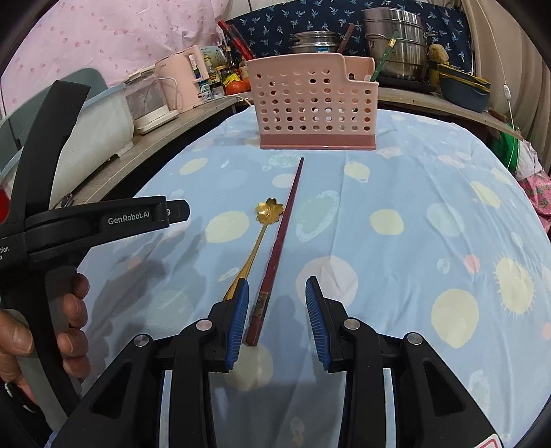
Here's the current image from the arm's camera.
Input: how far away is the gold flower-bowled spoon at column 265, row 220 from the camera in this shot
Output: The camera depth at the gold flower-bowled spoon at column 265, row 220 is 207 mm.
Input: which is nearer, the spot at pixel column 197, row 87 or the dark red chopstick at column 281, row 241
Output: Looking at the spot at pixel column 197, row 87 and the dark red chopstick at column 281, row 241, what sits nearer the lens is the dark red chopstick at column 281, row 241.
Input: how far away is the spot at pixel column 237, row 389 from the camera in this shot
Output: From where the picture was taken, the spot at pixel column 237, row 389 is about 106 mm away.
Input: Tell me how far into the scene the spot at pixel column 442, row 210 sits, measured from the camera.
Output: In this image, the depth of the spot at pixel column 442, row 210 is roughly 175 mm.
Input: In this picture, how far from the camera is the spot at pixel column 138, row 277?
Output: The spot at pixel column 138, row 277 appears at a camera distance of 182 mm.
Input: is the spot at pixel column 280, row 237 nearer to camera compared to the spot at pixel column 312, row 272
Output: No.
